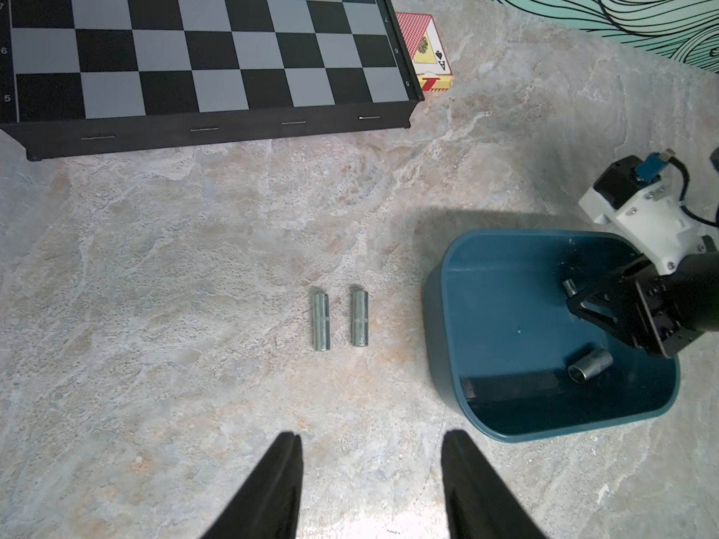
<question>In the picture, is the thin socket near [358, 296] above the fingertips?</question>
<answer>yes</answer>
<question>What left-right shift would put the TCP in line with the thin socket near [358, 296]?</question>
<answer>0.014 m left</answer>
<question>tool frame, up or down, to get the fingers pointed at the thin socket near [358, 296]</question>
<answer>down</answer>
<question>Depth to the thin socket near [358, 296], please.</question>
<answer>0.282 m</answer>
